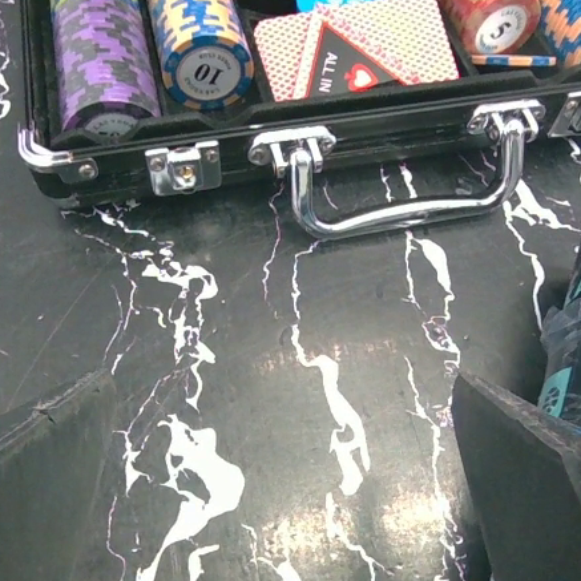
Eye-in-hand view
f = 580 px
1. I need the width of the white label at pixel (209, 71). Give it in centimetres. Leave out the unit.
2.8
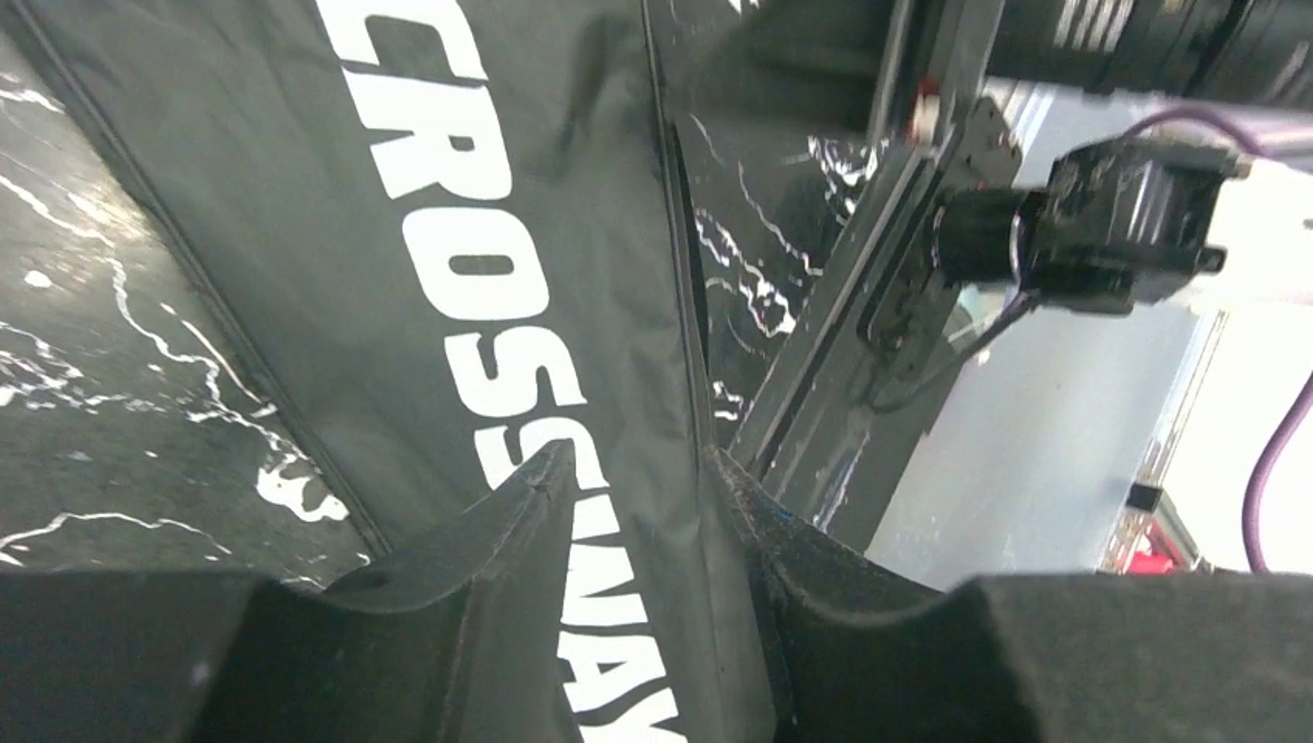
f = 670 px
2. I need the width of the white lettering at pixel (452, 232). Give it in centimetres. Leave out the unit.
5.2
